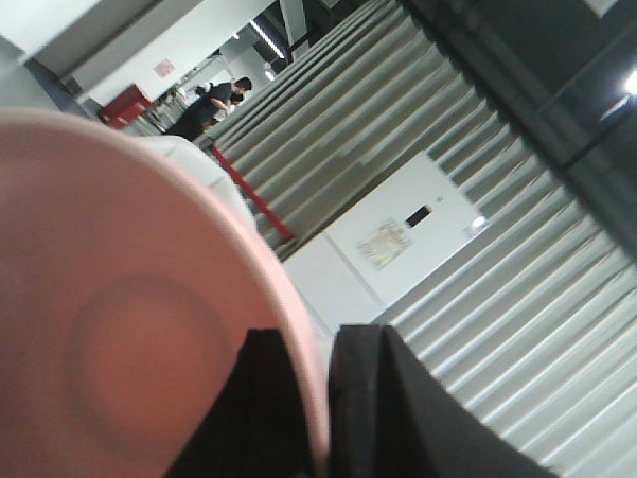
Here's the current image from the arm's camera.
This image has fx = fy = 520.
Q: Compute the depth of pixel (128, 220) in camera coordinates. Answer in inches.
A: 5.5 in
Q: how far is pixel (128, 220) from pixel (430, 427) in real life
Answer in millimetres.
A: 96 mm
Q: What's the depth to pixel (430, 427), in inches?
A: 3.1 in
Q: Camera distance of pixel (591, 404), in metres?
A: 3.389 m
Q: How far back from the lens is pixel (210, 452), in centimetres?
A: 7.8 cm
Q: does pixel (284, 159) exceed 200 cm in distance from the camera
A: Yep
